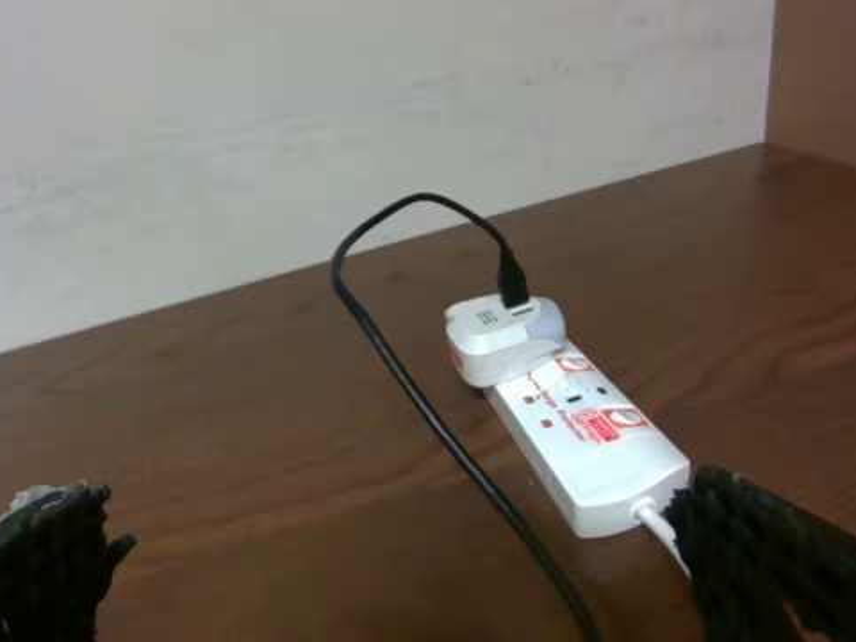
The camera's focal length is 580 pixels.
tool tip to the power strip @ [610, 466] - 22 cm
